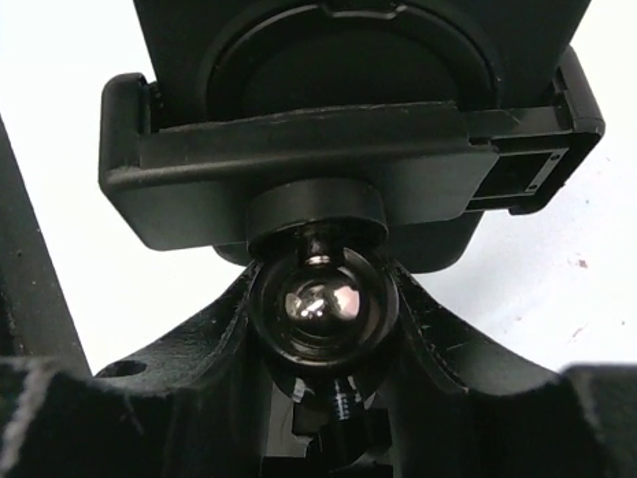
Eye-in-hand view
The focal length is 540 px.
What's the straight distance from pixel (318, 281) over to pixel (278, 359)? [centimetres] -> Around 2.3 centimetres.
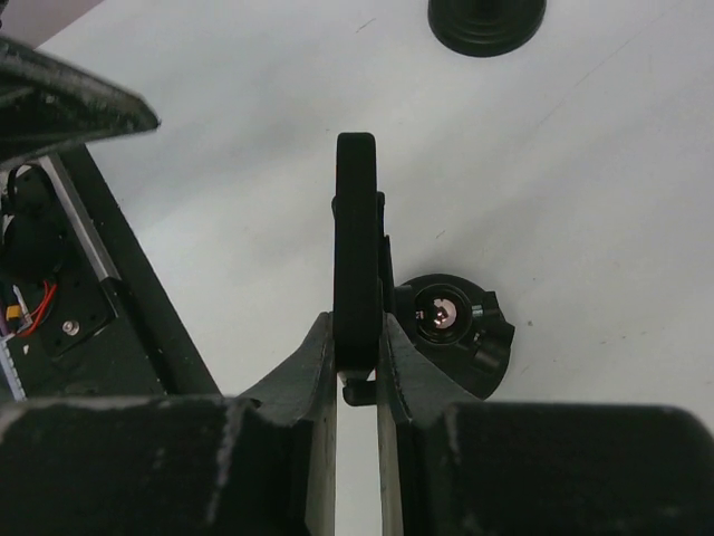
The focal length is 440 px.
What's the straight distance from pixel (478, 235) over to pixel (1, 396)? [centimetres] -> Around 47.3 centimetres.
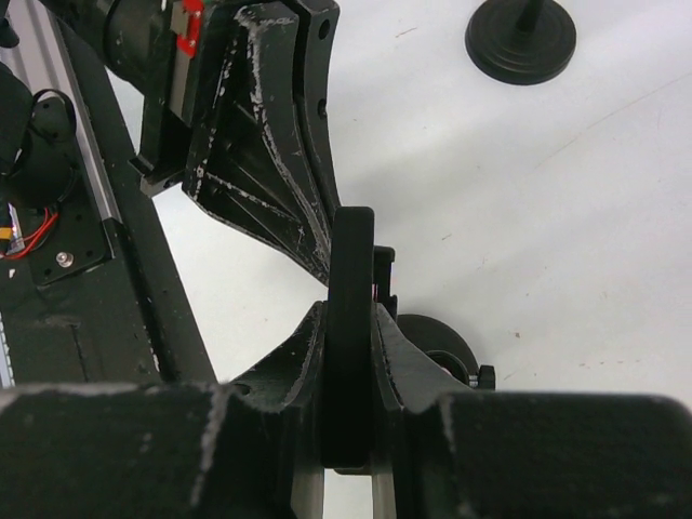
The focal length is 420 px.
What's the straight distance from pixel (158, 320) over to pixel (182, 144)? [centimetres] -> Around 23.5 centimetres.
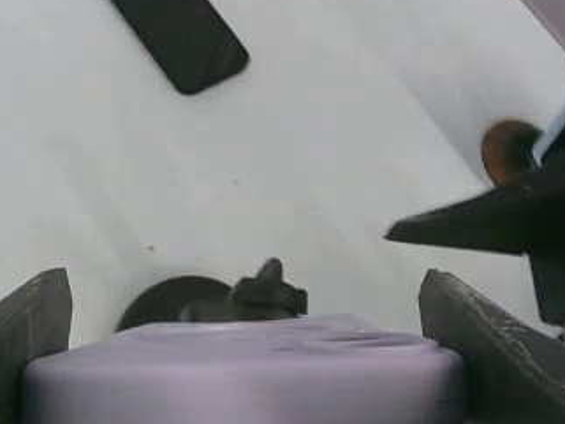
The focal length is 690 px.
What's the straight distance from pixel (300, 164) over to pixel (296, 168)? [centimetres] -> Around 0.5 centimetres.
